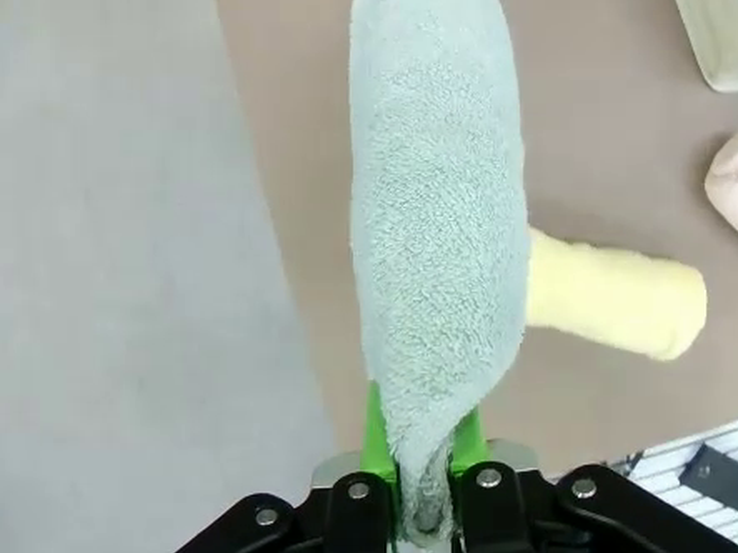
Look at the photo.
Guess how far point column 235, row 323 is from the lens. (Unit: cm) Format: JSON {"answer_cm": 157.6}
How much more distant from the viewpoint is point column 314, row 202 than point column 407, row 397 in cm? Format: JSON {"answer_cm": 43.0}
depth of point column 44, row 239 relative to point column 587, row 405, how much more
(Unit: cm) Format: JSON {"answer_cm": 109.5}
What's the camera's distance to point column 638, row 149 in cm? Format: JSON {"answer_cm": 49.3}
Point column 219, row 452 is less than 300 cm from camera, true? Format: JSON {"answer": true}
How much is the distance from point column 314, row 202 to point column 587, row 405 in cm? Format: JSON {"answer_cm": 32.5}
